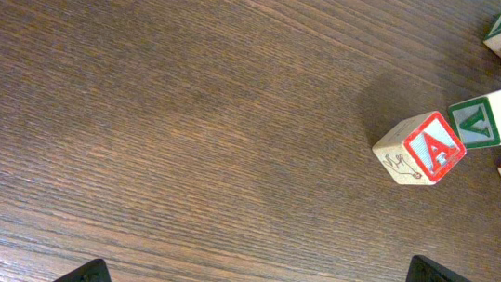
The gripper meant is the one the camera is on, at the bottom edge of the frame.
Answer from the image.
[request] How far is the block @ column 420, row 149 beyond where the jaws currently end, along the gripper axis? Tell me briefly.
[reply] 3.1 inches from the fingertips.
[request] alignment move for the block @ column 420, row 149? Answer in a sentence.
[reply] Correction is 3.4 inches right and 0.4 inches up.
